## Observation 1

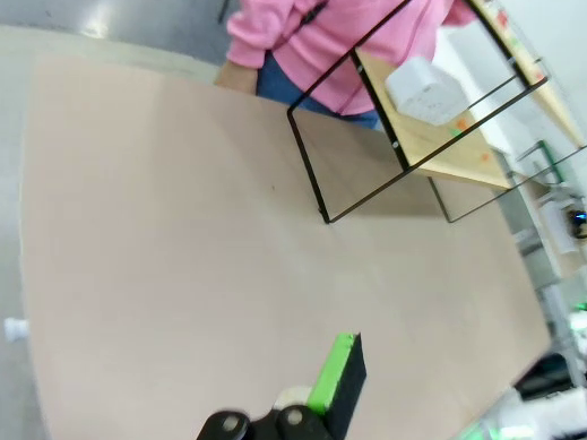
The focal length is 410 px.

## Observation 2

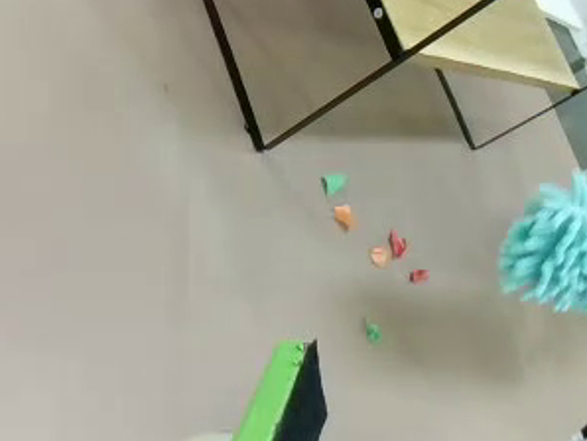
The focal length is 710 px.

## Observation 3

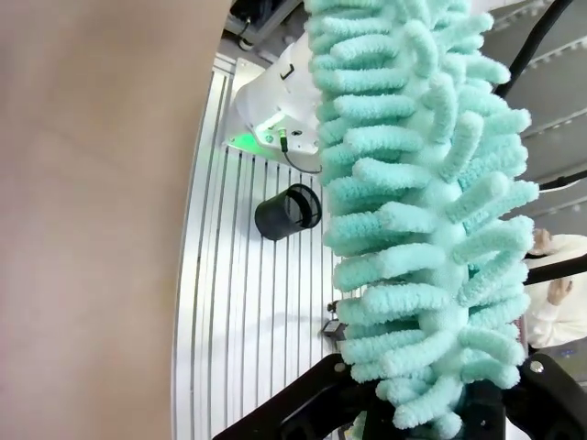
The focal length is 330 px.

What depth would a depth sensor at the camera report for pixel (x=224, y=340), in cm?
43.4 centimetres

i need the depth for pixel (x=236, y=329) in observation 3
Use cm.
45.0 centimetres

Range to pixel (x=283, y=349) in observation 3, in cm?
50.7 centimetres

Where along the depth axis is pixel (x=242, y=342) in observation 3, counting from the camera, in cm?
45.5 centimetres

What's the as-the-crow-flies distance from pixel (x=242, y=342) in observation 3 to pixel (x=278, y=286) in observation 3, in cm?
10.8 centimetres

